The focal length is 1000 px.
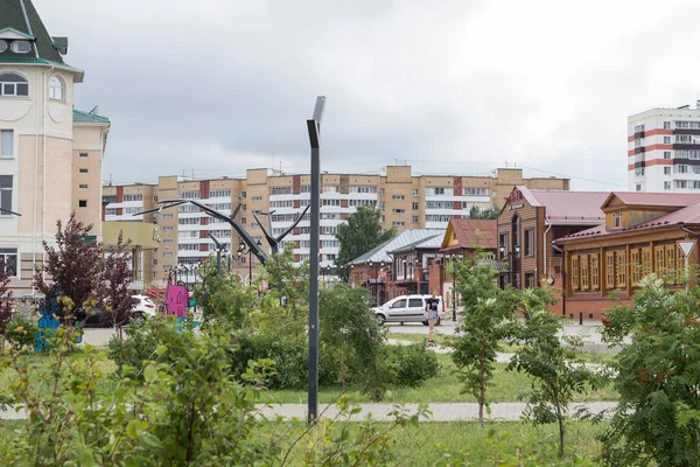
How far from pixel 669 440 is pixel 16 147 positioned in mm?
42056

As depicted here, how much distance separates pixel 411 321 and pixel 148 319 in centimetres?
5050

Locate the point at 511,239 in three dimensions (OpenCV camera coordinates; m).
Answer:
(10.29, 0.41, 63.62)

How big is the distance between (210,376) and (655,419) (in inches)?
151

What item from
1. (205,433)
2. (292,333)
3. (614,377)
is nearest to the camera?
(205,433)

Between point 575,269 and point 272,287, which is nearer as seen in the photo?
point 272,287

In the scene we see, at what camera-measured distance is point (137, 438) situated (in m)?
3.83

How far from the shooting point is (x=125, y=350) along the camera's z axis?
53.1 feet

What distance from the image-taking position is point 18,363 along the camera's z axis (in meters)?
5.32

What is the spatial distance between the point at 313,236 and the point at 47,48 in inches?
1481

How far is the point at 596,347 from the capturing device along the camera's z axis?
78.5 ft

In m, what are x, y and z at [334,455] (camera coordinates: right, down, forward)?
(-0.08, 1.06, 4.78)

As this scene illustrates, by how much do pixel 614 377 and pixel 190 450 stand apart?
4.16 meters

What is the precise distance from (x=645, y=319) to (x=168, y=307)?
15.5 m

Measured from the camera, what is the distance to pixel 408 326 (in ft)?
173

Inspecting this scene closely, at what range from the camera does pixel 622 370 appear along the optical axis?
23.6 feet

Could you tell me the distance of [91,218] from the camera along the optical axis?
176ft

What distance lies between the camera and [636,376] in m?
7.05

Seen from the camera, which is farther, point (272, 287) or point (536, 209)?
point (536, 209)

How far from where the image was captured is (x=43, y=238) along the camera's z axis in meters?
44.8

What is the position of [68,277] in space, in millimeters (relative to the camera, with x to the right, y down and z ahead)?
(-7238, 1124, 25656)

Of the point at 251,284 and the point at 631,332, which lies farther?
the point at 251,284

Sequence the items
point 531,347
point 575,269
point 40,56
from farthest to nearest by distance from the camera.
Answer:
point 575,269
point 40,56
point 531,347
